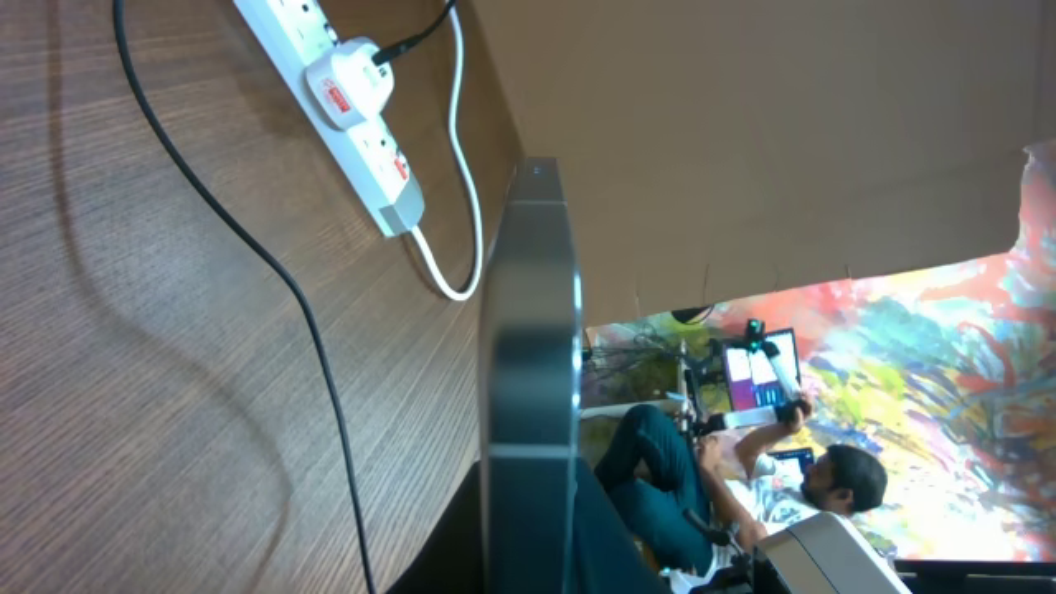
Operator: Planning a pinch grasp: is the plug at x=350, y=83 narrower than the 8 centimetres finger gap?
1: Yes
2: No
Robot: 1
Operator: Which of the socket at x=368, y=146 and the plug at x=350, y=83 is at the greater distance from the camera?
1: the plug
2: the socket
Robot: 2
